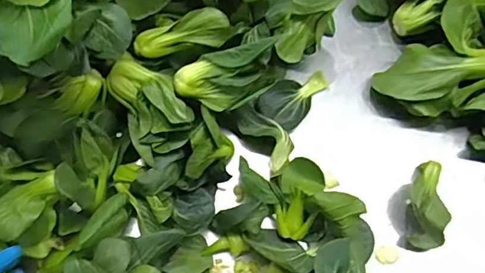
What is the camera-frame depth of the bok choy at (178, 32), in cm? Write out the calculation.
Edge pixels: (133, 44), (233, 27)
Actual span across the line of sight ≈ 10.3 cm
Span in pixels = sqrt((233 - 133)^2 + (44 - 27)^2) = 101 px
Focal length ≈ 460 px
Depth = focal length * actual span / span in pixels = 460 * 10.3 / 101 = 46.9 cm
